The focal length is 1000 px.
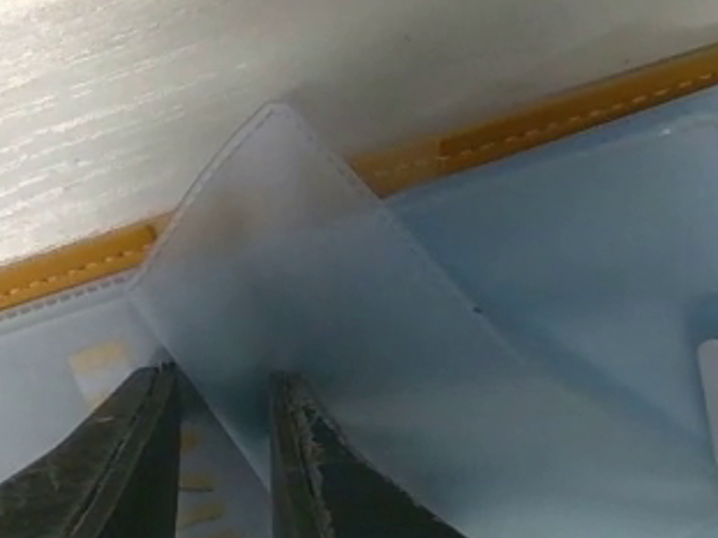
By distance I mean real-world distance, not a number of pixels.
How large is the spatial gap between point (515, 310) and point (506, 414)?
1.6cm

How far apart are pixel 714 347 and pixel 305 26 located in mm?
74

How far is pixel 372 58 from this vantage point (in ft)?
0.464

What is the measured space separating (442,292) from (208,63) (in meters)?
0.046

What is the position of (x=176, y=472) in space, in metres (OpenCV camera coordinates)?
(-0.027, 0.030, 0.145)

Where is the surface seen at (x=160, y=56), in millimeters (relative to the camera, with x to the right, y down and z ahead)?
(-28, -30, 138)

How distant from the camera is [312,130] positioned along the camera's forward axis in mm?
144

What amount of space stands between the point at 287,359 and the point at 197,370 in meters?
0.014

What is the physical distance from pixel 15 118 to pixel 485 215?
68 millimetres

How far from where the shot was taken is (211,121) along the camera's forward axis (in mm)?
142

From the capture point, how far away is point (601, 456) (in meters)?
0.155

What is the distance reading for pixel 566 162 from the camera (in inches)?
5.70

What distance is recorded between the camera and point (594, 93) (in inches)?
5.72

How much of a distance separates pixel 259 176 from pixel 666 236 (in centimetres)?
5.9

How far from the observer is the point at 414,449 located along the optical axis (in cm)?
15.2

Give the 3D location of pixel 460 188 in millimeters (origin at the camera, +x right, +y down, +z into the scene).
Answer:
(14, -11, 144)

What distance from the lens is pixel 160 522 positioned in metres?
0.121

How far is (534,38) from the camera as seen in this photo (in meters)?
0.143
